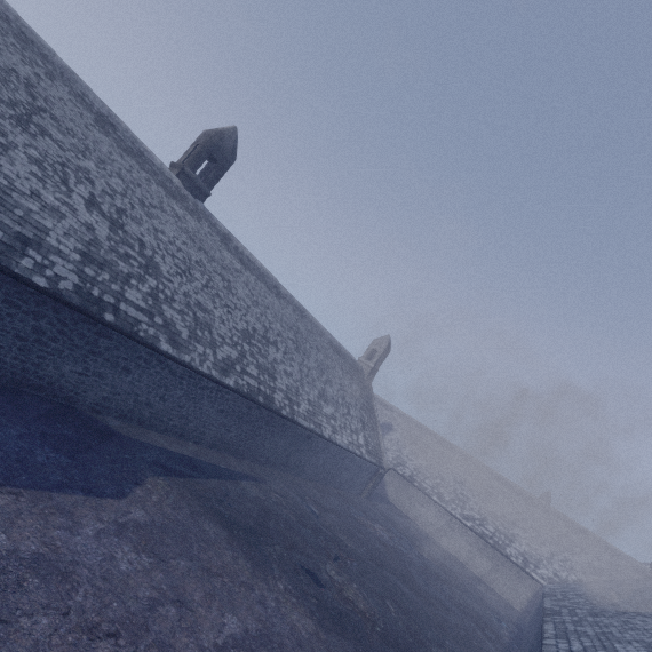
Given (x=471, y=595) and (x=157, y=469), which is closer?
(x=157, y=469)

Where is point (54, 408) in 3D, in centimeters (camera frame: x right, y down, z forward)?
(-800, 245, 1064)

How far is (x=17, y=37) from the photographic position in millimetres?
12061

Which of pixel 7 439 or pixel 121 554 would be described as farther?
pixel 7 439

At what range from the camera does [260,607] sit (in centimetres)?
848

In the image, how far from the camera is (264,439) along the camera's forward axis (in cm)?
1864

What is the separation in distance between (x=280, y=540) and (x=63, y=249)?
455 inches

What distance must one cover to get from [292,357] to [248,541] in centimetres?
1186

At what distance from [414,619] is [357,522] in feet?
25.3

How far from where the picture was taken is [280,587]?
387 inches

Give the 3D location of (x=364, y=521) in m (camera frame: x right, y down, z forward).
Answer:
(2.38, 12.29, 22.70)

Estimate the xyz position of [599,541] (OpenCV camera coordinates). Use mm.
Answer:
(25217, 19908, 33377)

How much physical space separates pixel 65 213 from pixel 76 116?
4.60 metres

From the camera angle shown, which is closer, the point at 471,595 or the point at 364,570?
the point at 364,570

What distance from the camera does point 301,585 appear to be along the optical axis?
10.7 m

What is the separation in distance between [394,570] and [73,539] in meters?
15.7

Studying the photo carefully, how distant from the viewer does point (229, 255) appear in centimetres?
1978

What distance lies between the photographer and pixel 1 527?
602 centimetres

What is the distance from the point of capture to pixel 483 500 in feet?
119

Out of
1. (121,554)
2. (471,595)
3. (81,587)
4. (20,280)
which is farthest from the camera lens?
(471,595)

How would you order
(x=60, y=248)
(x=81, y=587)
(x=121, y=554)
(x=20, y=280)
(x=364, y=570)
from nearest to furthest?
(x=81, y=587), (x=121, y=554), (x=20, y=280), (x=60, y=248), (x=364, y=570)

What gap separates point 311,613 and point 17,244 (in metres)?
12.5

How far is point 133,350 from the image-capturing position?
12229 millimetres
